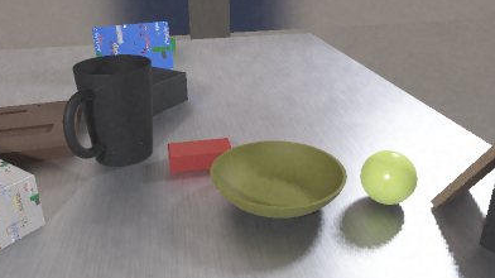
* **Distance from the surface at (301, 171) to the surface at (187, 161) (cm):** 11.1
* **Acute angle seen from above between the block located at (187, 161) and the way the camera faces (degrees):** 78
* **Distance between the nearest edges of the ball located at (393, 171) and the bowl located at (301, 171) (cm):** 1.3
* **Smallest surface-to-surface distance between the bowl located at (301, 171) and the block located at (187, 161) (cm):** 1.2
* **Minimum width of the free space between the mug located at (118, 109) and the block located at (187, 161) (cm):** 2.0
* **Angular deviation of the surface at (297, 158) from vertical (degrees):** 41
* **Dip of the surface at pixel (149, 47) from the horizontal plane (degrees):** 71
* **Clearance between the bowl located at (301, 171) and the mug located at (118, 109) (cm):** 9.1
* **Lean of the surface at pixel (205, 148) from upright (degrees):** 89
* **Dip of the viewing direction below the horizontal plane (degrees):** 25
